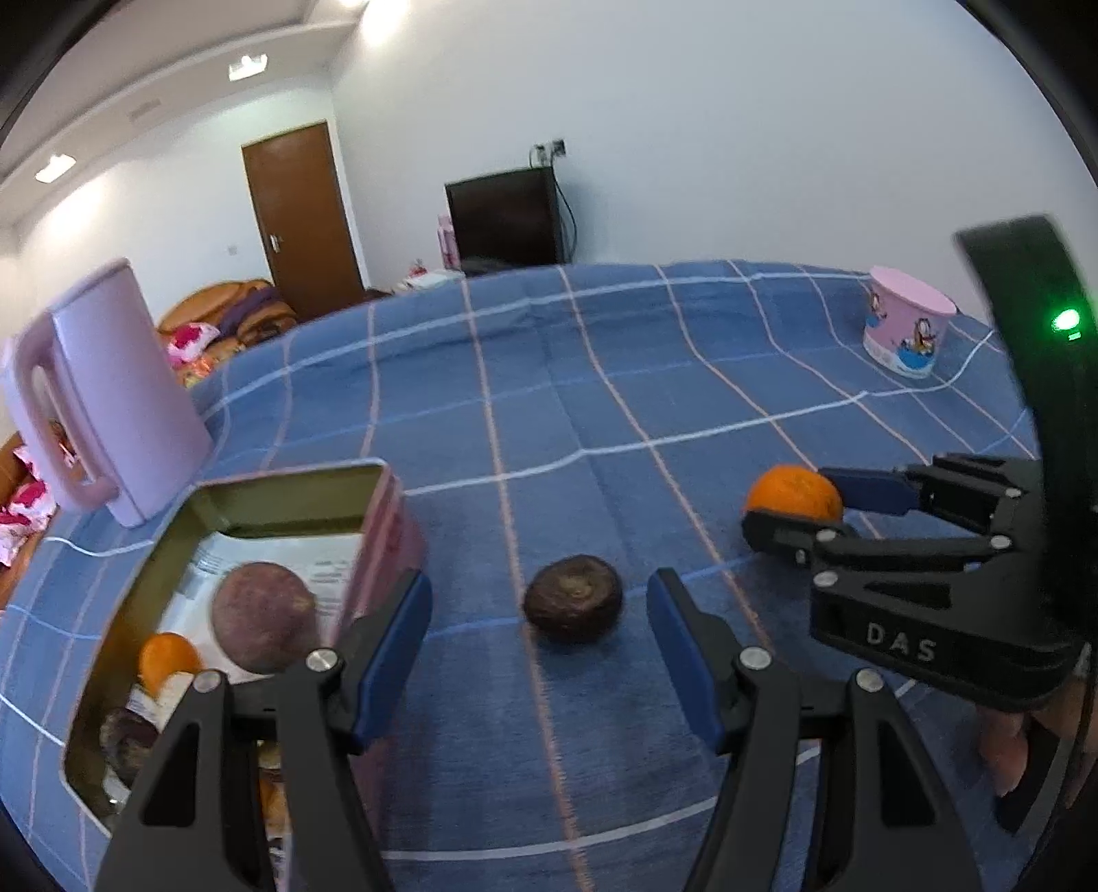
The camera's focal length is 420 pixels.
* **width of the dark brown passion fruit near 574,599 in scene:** 37 mm
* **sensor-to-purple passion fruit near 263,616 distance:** 125 mm
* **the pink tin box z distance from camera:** 156 mm
